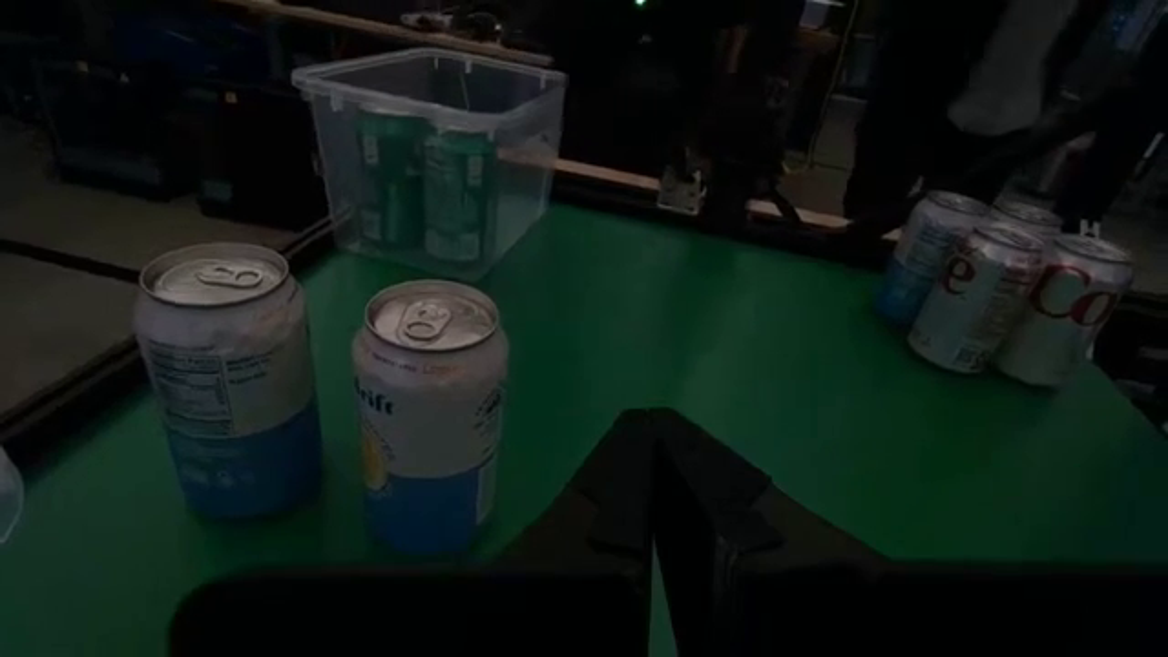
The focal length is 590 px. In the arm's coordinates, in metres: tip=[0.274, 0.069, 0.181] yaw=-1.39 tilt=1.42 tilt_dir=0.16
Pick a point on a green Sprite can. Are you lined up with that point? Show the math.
Green Sprite can: at (460, 148)
Spot straight below the gripper: below the image
Gap right in the image ≈ -0.108 m
Gap up in the image ≈ 0.399 m
Image right, in the arm's axes = (cos(yaw), sin(yaw)) = (cos(-1.39), sin(-1.39)) = (0.180, -0.984)
Image up, in the arm's axes = (-sin(yaw), cos(yaw)) = (0.984, 0.180)
Move = gap right × image right + gap up × image up = -0.108 × (0.180, -0.984) + 0.399 × (0.984, 0.180) = (0.373, 0.178) m
Target = tip + move = (0.274, 0.069) + (0.373, 0.178) = (0.647, 0.247) m
Distance to move = √(0.373² + 0.178²) = 0.413 m
Lined up (within 0.02 m)? 0.413 ≥ 0.02, so no
